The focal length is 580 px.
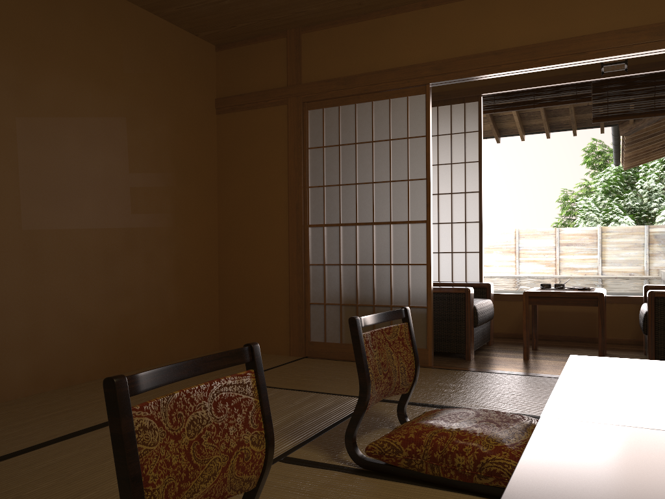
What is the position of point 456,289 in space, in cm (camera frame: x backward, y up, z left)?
(-421, -21, -91)

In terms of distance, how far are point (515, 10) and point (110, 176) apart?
9.23ft

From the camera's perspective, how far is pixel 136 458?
1.07 m

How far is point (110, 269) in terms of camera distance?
3.74m

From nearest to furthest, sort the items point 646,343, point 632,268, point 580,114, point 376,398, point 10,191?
point 376,398, point 10,191, point 646,343, point 580,114, point 632,268

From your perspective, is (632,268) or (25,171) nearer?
(25,171)

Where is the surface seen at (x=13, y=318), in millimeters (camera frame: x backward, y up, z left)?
(-3144, -315, 1739)

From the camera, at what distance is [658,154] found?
896 cm

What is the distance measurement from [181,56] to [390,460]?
3.54m

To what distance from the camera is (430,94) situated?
3.95m

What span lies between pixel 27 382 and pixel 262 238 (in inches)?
77.0

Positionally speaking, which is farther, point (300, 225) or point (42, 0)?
point (300, 225)

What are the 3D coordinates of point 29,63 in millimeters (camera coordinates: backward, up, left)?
(-3234, 1106, 1702)

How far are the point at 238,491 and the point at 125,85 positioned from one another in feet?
10.6

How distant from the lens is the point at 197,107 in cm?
452

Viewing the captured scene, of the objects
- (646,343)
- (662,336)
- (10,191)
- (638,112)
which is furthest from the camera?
(638,112)

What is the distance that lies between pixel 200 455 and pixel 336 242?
6.78m

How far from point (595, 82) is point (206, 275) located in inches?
148

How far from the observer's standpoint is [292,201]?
441cm

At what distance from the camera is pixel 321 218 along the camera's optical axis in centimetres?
828

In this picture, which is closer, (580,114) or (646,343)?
(646,343)

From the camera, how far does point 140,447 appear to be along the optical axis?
3.59ft

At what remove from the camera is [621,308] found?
4.92 m
